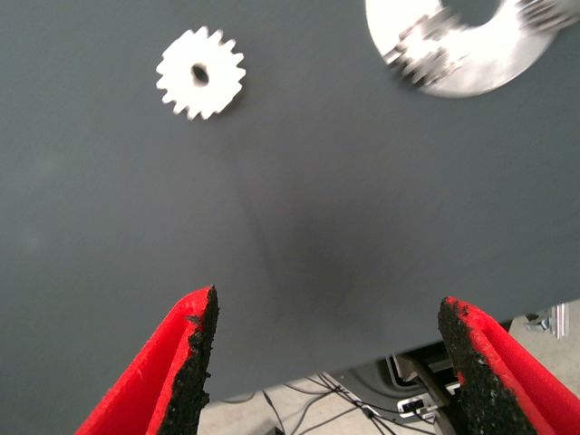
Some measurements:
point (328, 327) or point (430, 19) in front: Point (430, 19)
